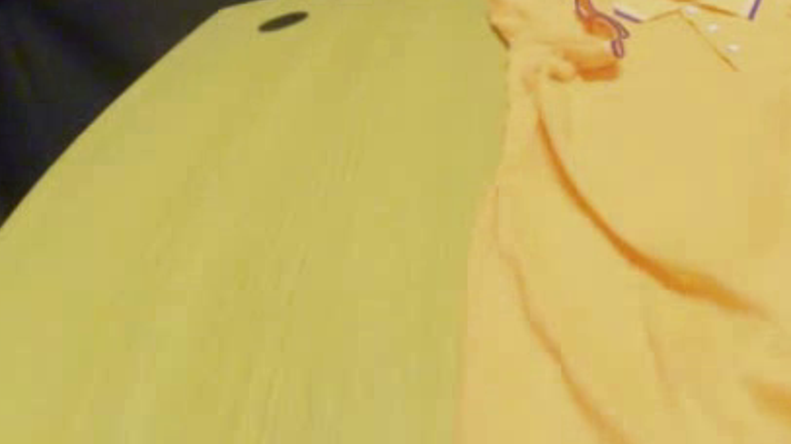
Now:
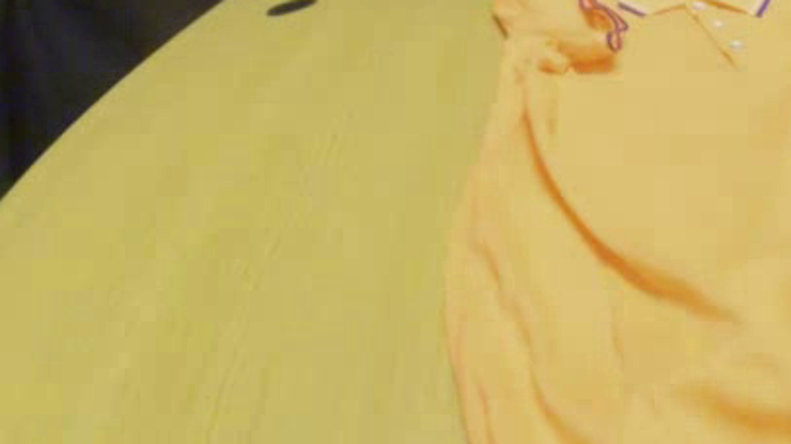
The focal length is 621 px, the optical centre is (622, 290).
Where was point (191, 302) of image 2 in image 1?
[219, 318]
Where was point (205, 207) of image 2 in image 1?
[222, 223]
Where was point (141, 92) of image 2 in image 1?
[138, 111]
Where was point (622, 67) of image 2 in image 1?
[626, 73]
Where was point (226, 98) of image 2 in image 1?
[229, 114]
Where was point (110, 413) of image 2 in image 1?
[144, 433]
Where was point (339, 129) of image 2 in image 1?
[351, 142]
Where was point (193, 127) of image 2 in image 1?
[199, 144]
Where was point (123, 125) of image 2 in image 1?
[124, 144]
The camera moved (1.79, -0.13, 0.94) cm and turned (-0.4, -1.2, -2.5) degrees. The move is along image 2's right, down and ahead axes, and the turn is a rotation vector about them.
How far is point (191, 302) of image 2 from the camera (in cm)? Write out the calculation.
Same point in image 1: (219, 318)
Lens distortion: too large to triangulate
Estimated depth ≈ 23.7 cm
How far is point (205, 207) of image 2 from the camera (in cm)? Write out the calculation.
Same point in image 1: (222, 223)
Lens distortion: too large to triangulate
Estimated depth ≈ 28.9 cm
